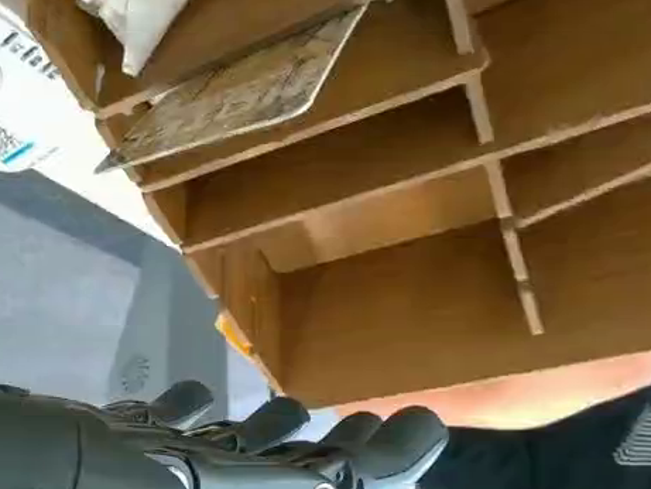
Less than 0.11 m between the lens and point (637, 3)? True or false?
false
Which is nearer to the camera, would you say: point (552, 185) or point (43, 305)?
point (552, 185)
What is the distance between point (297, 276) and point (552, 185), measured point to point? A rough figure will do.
0.12 m
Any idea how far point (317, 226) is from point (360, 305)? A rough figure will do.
0.04 m
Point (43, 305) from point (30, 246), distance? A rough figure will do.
0.47 m
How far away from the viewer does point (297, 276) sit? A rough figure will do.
0.27 m
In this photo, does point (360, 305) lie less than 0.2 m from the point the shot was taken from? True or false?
false
